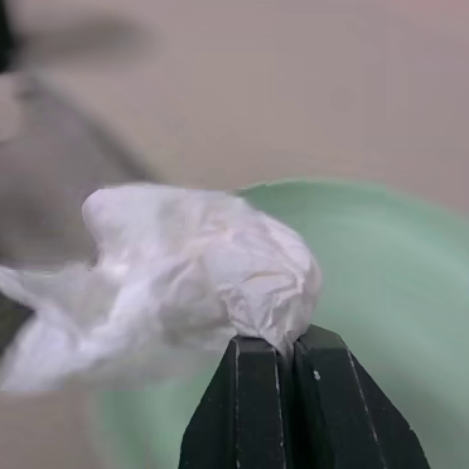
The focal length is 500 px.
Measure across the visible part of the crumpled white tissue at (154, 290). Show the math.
Actual size ≈ 4.8 cm
Endpoints: (144, 184), (164, 377)
Apparent size = sqrt((164 - 144)^2 + (377 - 184)^2) = 194 px
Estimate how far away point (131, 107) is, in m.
0.328
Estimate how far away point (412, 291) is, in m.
0.236
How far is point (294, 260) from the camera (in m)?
0.101
